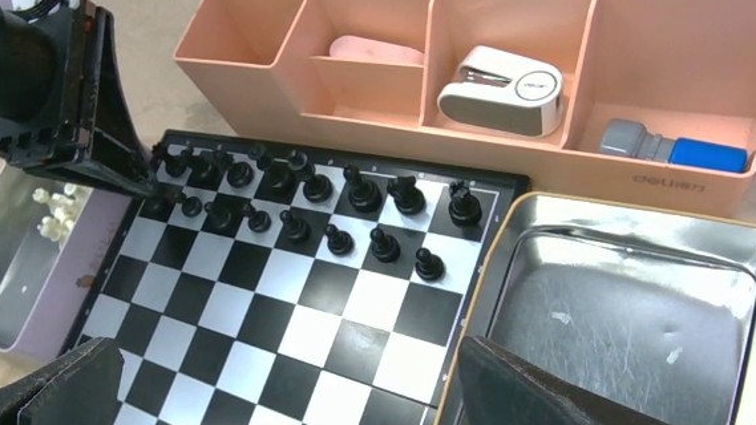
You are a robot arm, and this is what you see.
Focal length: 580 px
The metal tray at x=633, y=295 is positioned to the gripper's right.
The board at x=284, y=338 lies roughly 8 inches from the fingertips.
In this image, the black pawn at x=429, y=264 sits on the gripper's right.
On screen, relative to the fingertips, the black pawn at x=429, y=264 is higher.
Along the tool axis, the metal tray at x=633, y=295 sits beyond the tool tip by 4 inches.
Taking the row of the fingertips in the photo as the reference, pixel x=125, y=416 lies below it.
